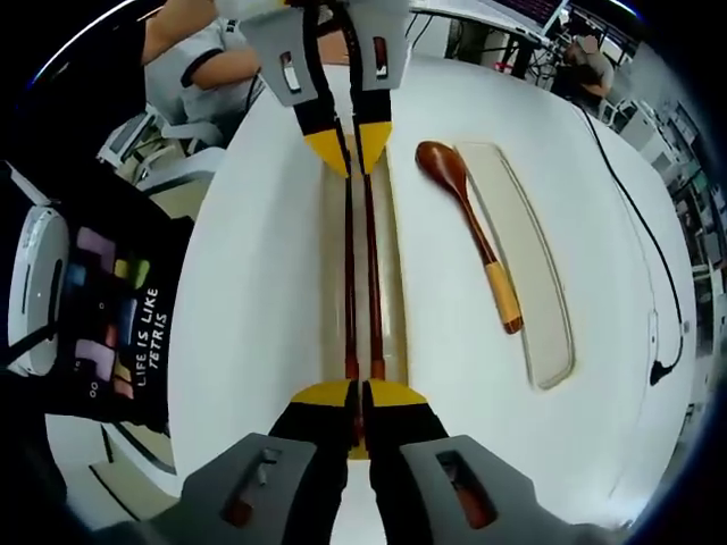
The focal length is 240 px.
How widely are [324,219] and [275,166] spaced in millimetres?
82

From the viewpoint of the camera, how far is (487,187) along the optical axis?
0.600 ft

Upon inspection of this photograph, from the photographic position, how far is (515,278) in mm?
158

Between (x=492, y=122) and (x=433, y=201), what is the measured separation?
163 mm

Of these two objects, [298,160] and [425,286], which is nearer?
[425,286]

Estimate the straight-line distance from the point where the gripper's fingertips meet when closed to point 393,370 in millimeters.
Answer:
21

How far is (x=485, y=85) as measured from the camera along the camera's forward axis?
9.63 inches

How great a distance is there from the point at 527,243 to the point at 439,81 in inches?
10.10

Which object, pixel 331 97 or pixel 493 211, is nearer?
pixel 331 97

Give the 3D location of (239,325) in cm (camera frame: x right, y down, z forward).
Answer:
(-8.9, 4.0, 15.7)

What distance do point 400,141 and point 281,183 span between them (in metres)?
0.118

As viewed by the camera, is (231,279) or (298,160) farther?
(298,160)

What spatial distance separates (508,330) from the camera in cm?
14.6

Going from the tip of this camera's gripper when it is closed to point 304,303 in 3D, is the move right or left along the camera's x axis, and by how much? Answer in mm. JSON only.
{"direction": "left", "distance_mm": 49}

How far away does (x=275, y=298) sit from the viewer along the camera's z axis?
16.2 cm

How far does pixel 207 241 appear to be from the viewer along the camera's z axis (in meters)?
0.180

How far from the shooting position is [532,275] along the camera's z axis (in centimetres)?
15.8

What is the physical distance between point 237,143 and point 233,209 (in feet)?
0.316

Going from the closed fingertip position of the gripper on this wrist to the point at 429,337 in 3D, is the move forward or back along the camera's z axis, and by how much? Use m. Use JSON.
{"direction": "forward", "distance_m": 0.022}

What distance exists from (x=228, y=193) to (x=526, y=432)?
0.331 metres

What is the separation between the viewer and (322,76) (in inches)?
3.93

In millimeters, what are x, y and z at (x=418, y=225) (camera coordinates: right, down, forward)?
(44, -35, 174)

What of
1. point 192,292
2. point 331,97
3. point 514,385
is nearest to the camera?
point 331,97

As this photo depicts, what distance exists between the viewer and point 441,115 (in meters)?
0.216

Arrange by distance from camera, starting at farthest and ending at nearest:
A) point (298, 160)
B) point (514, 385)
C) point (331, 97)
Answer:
point (298, 160) → point (514, 385) → point (331, 97)

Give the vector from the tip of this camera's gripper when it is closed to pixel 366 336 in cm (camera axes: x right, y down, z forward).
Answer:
(-0.7, -1.3, 2.4)

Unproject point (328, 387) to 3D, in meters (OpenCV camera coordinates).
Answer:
(-0.014, 0.050, 0.094)
